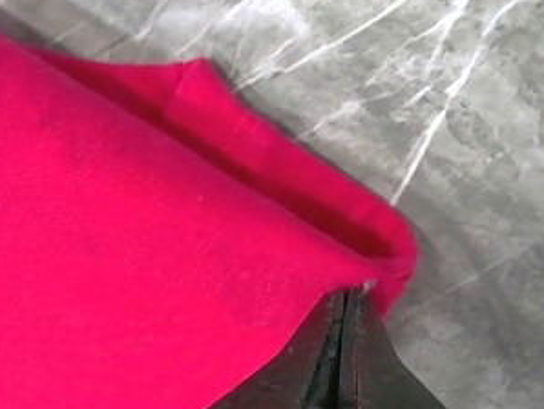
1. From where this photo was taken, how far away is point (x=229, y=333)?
Around 0.184 m
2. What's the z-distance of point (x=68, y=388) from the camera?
Around 0.209 m
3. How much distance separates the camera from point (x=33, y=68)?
Around 0.180 m
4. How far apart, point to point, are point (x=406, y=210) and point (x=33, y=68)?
Around 0.095 m
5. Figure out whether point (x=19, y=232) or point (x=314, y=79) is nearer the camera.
Point (x=314, y=79)
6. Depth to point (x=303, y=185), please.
Around 0.171 m
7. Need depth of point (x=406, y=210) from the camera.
Around 0.169 m
